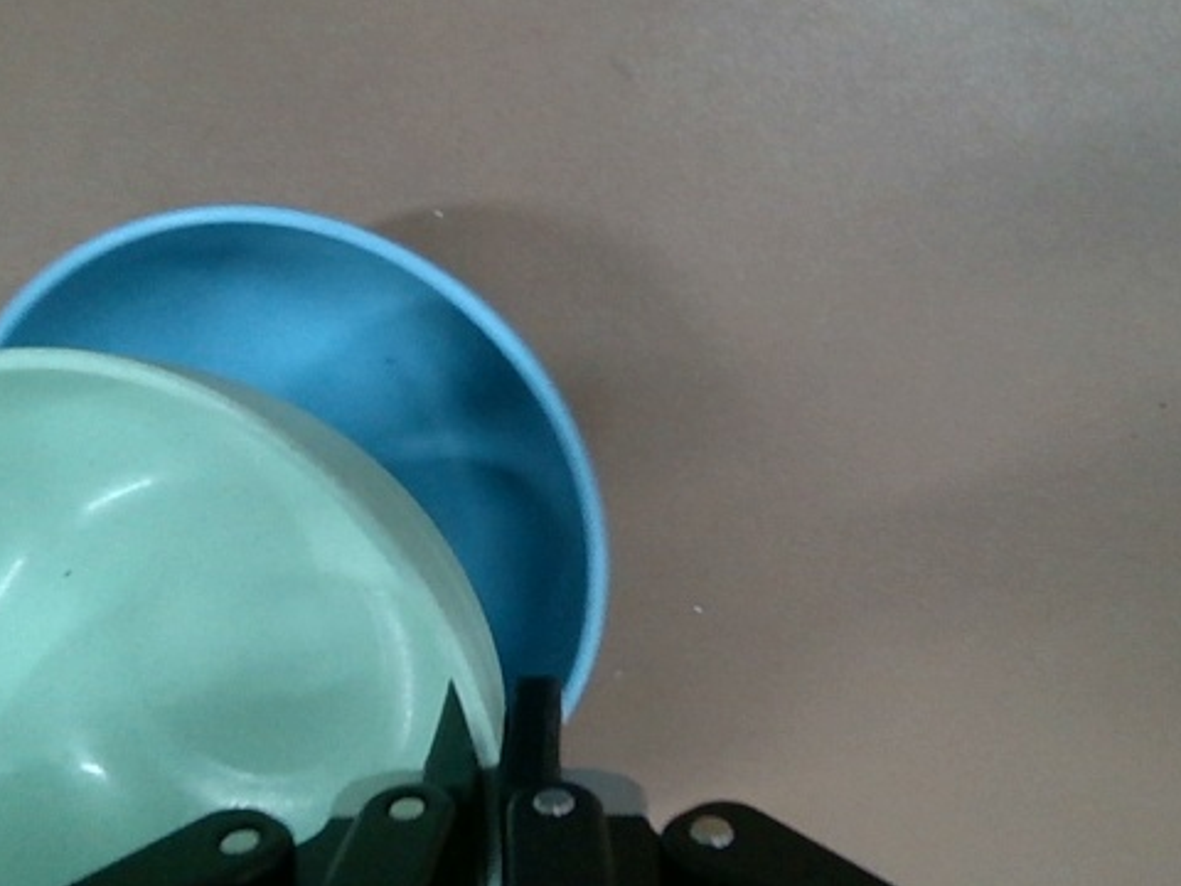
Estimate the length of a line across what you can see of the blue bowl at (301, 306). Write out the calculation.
Actual span ≈ 12.4 cm
Opposite edges: (99, 236), (606, 561)
Apparent span = sqrt((606 - 99)^2 + (561 - 236)^2) = 602 px
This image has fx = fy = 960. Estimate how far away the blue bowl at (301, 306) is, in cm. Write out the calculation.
Depth = focal length * actual span / apparent span = 960 * 12.4 / 602 = 19.8 cm
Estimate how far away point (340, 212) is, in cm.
22.3
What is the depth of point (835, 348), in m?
0.218
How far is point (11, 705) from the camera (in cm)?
17.6
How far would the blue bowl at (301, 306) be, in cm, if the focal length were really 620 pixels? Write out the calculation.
Depth = focal length * actual span / apparent span = 620 * 12.4 / 602 = 12.8 cm
